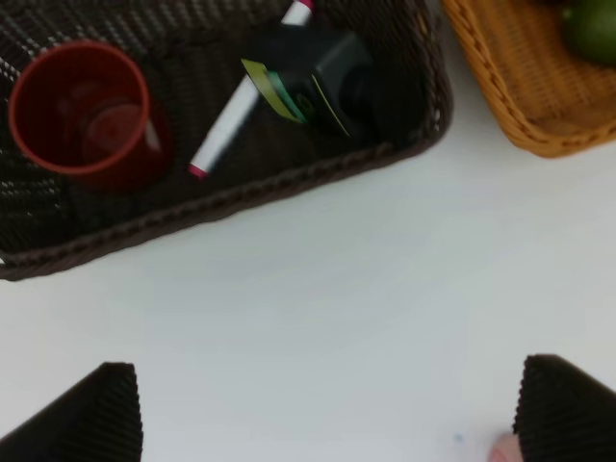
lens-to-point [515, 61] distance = 433 millimetres
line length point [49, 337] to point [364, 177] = 262 millimetres
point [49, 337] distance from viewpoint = 436 millimetres
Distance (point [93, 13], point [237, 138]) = 126 millimetres
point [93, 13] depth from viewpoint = 402 millimetres
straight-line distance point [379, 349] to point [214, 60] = 252 millimetres
